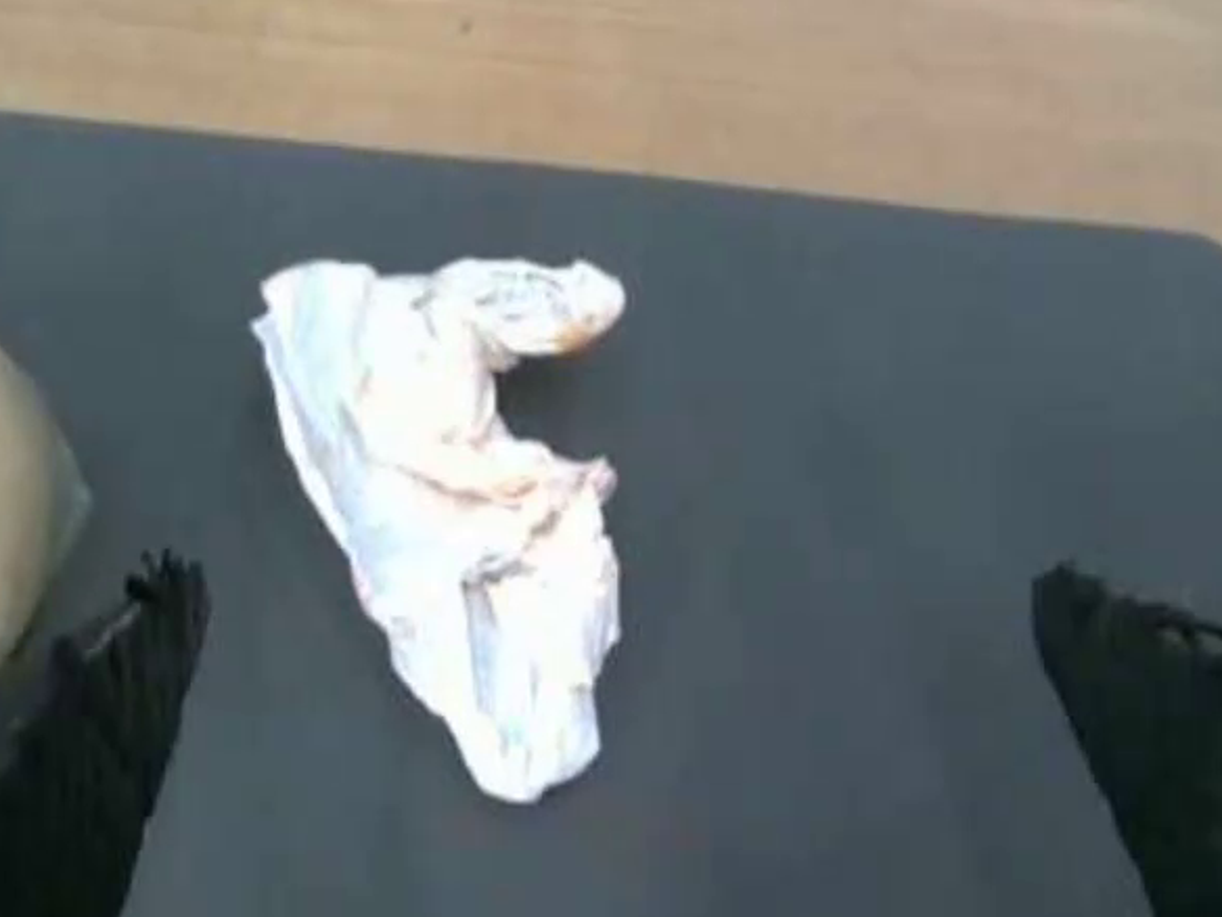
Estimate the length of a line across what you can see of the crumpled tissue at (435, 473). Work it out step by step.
Real size ≈ 8.0 cm
Opposite edges: (433, 713), (438, 268)
Size in pixels = √((438 − 433)² + (713 − 268)²) = 445 px
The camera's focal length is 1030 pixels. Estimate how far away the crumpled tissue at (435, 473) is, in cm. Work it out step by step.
Depth = focal length × real size ÷ size in pixels = 1030 × 8.0 ÷ 445 = 18.5 cm
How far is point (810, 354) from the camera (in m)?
0.247
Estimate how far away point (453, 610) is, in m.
0.177
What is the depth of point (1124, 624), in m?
0.106
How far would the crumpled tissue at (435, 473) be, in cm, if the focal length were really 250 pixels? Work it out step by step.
Depth = focal length × real size ÷ size in pixels = 250 × 8.0 ÷ 445 = 4.5 cm
